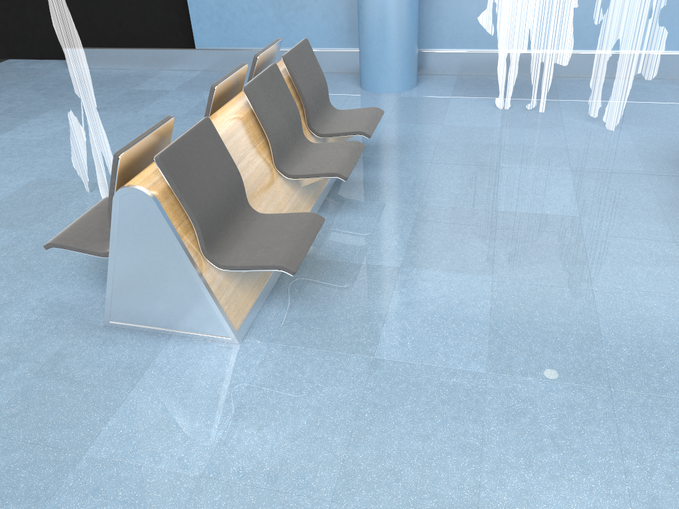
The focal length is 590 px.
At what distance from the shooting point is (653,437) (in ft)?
7.19

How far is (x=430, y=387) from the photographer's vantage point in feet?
8.08

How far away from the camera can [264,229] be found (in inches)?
113

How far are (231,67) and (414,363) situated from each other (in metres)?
5.26

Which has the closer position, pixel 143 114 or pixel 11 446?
pixel 11 446

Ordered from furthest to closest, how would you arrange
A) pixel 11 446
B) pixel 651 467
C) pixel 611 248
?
pixel 611 248 → pixel 11 446 → pixel 651 467

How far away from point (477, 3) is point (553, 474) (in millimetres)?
5043

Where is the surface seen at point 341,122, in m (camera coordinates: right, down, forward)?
(0.02, -0.92, 4.09)

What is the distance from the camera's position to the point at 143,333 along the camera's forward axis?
286cm

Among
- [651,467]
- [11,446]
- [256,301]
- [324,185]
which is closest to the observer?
[651,467]

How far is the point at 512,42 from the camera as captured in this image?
16.3 feet

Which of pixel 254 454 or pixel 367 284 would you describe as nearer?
pixel 254 454

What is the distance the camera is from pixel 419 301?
2.96 meters

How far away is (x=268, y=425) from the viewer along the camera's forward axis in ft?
7.66

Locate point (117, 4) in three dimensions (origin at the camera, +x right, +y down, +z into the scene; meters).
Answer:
(-2.70, -3.04, 7.16)

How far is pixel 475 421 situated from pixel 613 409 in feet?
1.81

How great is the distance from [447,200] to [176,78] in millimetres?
4182

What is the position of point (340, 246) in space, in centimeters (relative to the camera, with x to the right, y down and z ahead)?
(1, -5, 345)

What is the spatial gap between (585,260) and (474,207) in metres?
0.81

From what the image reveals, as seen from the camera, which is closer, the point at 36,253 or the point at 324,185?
the point at 36,253

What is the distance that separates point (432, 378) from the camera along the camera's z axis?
8.22 feet

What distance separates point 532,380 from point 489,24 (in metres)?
3.54

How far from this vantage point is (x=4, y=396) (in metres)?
2.55
